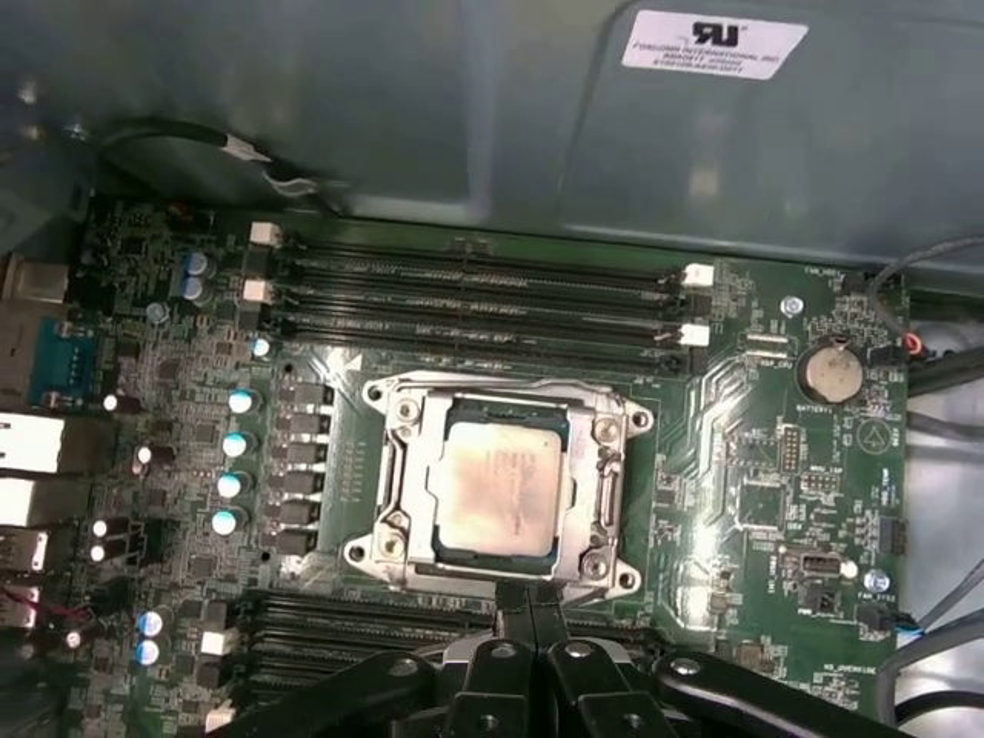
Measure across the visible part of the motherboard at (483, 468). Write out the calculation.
Actual size ≈ 28.2 cm
Edges: (106, 468), (903, 468)
Size in pixels = 903 - 106 = 797 px
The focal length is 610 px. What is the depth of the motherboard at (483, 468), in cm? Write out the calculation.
Depth = focal length · actual size / size in pixels = 610 · 28.2 / 797 = 21.6 cm
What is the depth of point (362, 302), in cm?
21.7
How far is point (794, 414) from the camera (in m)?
0.22
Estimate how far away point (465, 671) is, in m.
0.11
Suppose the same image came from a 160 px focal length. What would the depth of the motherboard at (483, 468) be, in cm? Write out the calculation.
Depth = focal length · actual size / size in pixels = 160 · 28.2 / 797 = 5.7 cm
